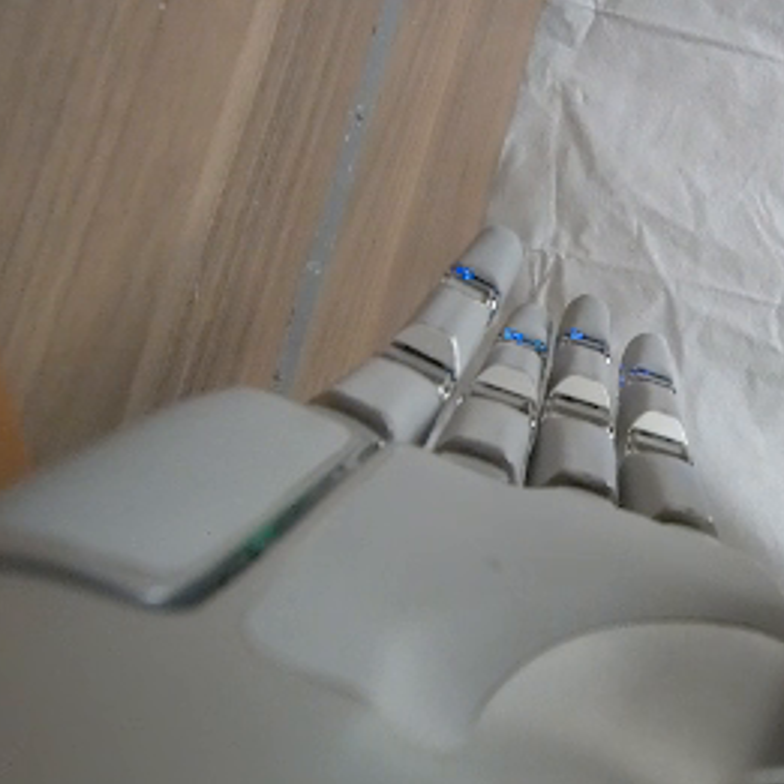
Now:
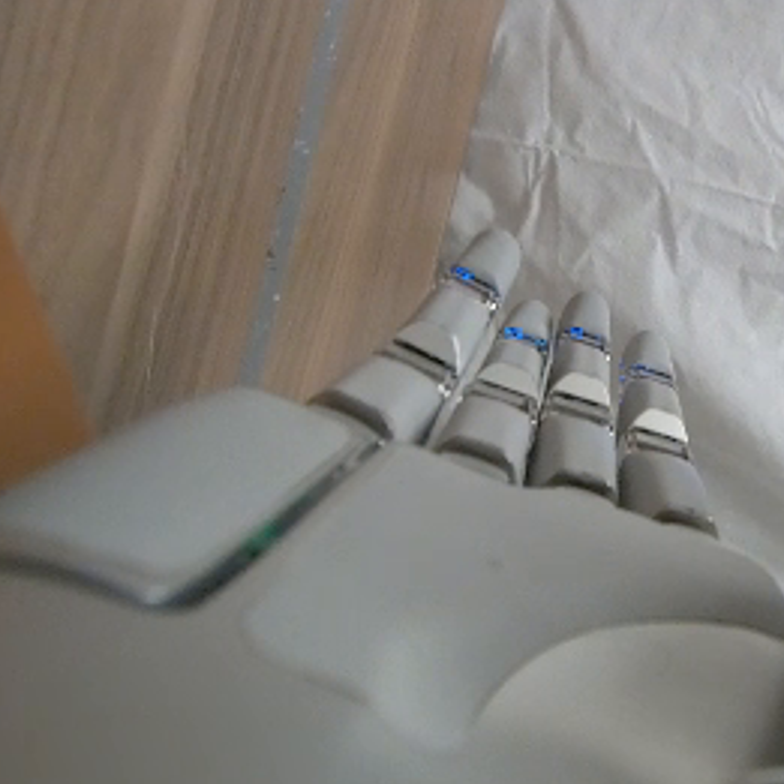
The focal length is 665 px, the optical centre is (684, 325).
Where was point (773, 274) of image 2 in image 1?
[779, 375]
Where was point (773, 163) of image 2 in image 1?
[778, 264]
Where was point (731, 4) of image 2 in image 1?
[734, 112]
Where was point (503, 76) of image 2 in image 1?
[511, 181]
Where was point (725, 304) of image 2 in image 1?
[732, 406]
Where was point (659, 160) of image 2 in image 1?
[664, 262]
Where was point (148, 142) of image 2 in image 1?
[163, 279]
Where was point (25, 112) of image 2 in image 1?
[42, 263]
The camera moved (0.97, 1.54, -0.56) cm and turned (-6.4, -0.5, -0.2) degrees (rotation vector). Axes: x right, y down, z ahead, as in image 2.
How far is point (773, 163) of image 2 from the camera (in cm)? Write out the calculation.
In image 1: (778, 264)
Lens distortion: small, but non-square pixels can throw off triangulation
Depth ≈ 54.9 cm
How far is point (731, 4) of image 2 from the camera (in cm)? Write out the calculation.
In image 1: (734, 112)
Lens distortion: small, but non-square pixels can throw off triangulation
Depth ≈ 55.2 cm
